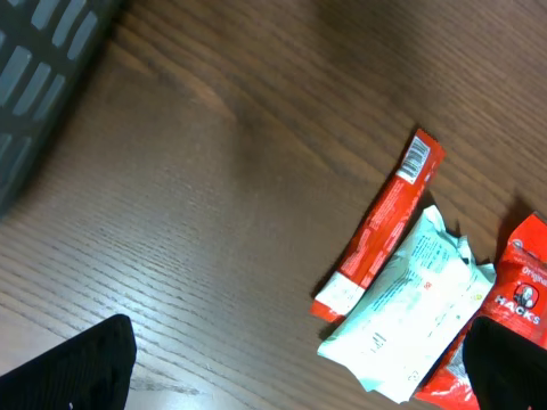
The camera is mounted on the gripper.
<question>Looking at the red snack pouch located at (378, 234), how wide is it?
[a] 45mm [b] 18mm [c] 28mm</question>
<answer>c</answer>
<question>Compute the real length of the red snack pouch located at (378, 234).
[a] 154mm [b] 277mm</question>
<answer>a</answer>
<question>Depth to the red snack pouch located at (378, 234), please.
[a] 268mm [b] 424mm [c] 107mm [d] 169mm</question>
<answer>a</answer>
